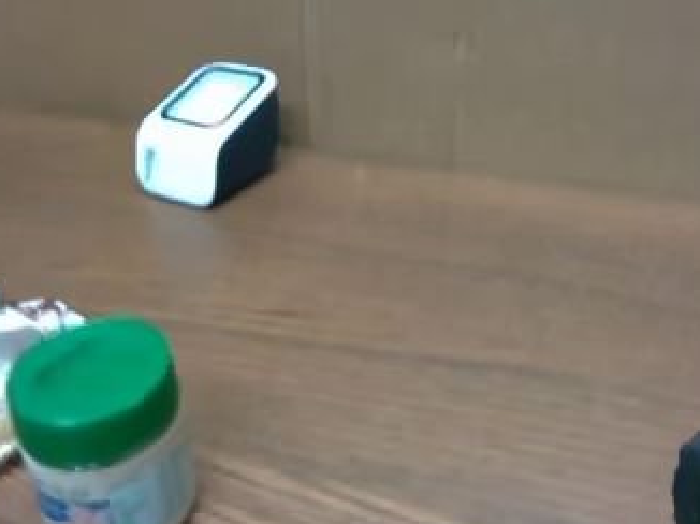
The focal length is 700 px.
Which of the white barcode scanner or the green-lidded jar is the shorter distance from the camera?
The green-lidded jar is in front.
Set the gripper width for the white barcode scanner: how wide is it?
Around 12.1 cm across.
